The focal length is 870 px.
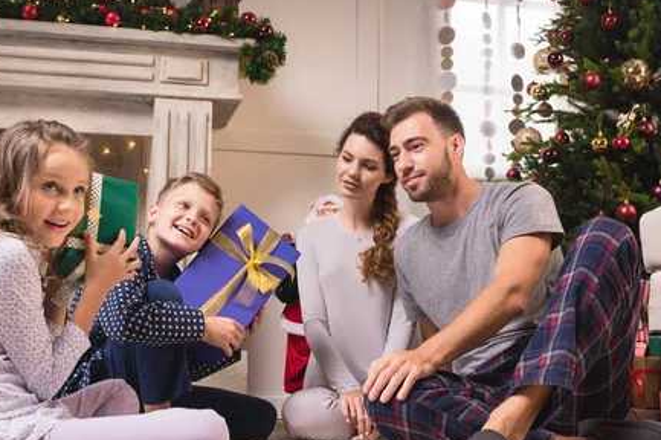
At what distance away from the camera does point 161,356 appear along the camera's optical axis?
182 centimetres

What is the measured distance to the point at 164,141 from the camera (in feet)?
10.3

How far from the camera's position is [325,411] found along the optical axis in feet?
7.46

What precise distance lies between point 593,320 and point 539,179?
6.26ft

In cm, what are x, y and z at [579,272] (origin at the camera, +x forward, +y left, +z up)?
(153, -43, -9)

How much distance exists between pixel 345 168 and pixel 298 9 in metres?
1.64

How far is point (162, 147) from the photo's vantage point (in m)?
3.13

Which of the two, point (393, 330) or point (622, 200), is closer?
point (393, 330)

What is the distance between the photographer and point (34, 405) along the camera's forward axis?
1292 millimetres

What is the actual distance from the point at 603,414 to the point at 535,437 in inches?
7.5

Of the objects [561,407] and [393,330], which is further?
[393,330]

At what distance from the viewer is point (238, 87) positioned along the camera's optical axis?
3.40 meters

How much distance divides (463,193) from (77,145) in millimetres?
818

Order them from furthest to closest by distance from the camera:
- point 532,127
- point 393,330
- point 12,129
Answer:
point 532,127 > point 393,330 > point 12,129

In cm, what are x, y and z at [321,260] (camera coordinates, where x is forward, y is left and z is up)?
(241, 3, -11)

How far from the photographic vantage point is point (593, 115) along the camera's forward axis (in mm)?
3392

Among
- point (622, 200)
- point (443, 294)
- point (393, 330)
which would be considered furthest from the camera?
point (622, 200)

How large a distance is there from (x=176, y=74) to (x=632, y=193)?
169 centimetres

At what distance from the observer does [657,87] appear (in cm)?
329

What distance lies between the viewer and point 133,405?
1511mm

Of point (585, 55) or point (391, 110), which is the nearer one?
point (391, 110)

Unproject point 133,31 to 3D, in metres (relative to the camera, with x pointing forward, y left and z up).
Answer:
(3.09, 0.70, 0.67)

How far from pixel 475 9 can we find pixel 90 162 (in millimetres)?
2812
